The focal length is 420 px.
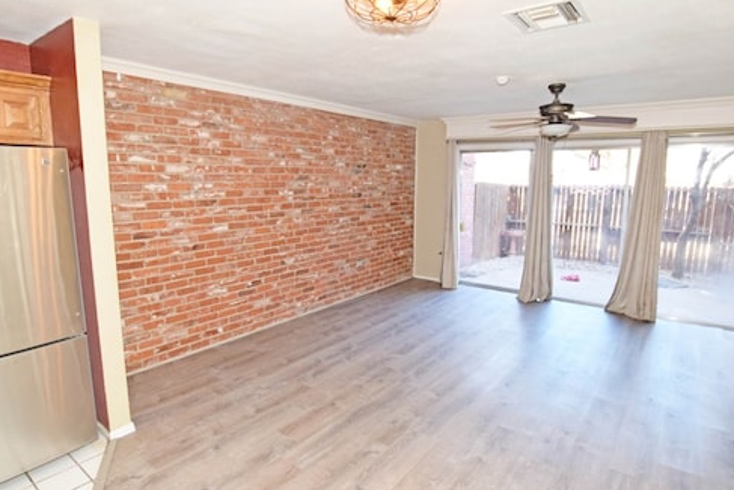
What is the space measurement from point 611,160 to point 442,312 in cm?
276

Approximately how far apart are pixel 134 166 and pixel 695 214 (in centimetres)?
566

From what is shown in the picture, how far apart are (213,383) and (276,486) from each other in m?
1.25

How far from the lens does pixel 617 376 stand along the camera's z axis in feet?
11.1

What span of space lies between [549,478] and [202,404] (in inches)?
87.7

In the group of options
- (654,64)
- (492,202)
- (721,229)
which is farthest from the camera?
(492,202)

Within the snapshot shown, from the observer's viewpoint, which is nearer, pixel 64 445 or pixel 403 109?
pixel 64 445

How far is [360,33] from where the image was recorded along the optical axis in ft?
7.68

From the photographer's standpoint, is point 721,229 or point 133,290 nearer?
point 133,290

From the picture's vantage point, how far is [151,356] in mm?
3427

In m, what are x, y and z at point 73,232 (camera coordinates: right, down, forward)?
(-1.63, -0.07, 2.32)

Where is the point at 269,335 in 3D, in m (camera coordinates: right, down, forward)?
(-0.97, 0.89, 4.14)

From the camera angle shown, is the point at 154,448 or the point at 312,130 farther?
the point at 312,130

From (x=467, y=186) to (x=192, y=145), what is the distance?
3942 mm

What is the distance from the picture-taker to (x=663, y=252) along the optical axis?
4.96m

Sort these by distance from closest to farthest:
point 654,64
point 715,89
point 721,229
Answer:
1. point 654,64
2. point 715,89
3. point 721,229

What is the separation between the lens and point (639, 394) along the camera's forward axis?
3.11 meters

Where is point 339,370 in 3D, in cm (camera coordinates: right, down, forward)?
(-22, 103, 345)

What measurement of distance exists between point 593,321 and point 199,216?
4.21m

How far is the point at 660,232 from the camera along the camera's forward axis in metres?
4.56

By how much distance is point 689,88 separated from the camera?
361 centimetres

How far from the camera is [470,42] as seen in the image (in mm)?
2471

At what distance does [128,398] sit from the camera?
284 centimetres
